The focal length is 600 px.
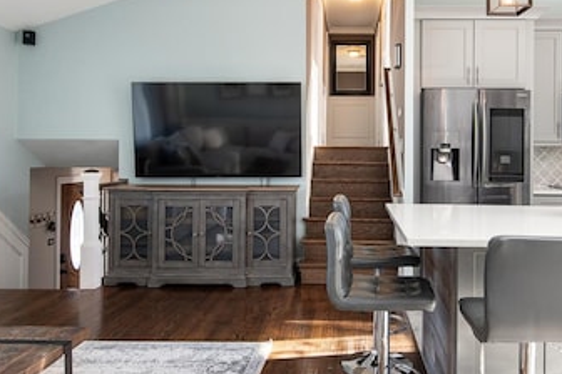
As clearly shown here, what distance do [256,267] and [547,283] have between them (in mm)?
3763

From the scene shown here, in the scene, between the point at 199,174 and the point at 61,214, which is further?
the point at 61,214

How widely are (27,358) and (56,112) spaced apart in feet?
14.1

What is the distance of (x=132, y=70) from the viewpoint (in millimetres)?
6048

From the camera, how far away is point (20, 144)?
6274 mm

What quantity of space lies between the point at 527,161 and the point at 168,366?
10.9 feet

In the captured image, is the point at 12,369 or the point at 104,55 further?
the point at 104,55

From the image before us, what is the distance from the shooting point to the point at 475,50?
203 inches

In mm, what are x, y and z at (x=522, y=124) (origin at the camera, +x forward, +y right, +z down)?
(4928, 2081, -537)

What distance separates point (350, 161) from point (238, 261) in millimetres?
1828

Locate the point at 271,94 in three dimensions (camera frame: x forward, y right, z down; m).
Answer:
(5.74, -0.08, -0.89)

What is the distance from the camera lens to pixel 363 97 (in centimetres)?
918

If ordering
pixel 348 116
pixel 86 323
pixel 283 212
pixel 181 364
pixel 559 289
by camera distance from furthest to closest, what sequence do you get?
pixel 348 116 > pixel 283 212 > pixel 86 323 > pixel 181 364 > pixel 559 289

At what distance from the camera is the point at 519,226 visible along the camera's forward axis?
2.49m

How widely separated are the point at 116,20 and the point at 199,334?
3.40 meters

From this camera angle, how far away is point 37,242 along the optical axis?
25.4ft

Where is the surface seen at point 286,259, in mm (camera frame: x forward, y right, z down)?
(5445, 67, 645)

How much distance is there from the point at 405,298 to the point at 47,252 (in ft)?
21.1

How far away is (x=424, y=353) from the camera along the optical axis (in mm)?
3472

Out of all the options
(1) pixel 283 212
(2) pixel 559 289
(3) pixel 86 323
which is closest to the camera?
(2) pixel 559 289

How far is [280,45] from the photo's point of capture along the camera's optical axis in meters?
5.88

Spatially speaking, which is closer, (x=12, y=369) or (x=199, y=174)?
(x=12, y=369)

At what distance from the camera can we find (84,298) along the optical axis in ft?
17.3
